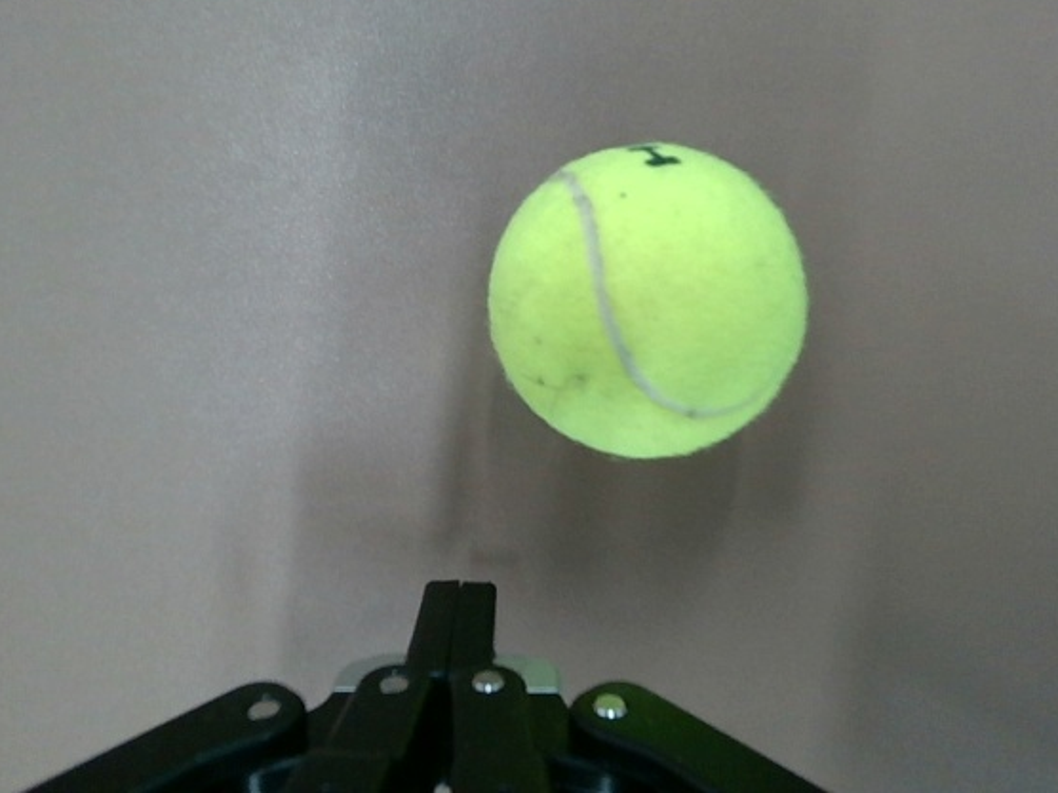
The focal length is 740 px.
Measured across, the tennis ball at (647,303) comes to 5 centimetres.
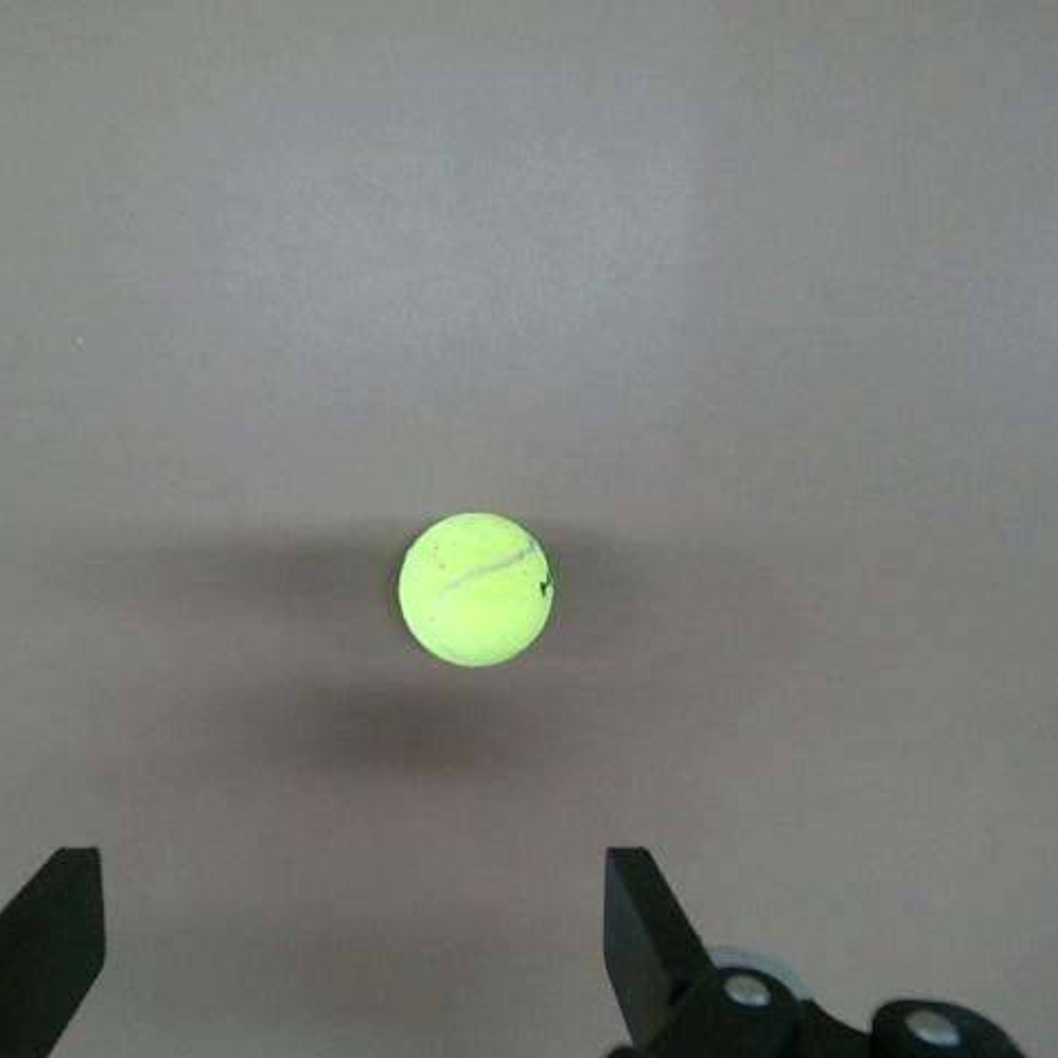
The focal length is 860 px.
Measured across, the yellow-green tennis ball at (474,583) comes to 6 centimetres.
